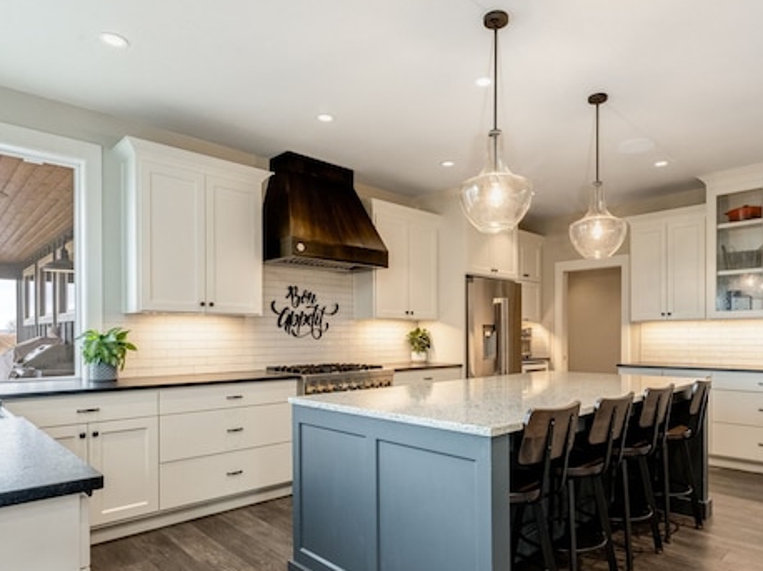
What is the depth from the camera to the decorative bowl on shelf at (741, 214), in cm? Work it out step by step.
Edge pixels: (725, 214), (762, 210)
Actual size across the line of sight ≈ 34.6 cm
Apparent size = √((762 - 725)² + (214 - 210)²) = 37 px
Focal length ≈ 530 px
Distance = focal length · actual size / apparent size = 530 · 34.6 / 37 = 495.6 cm
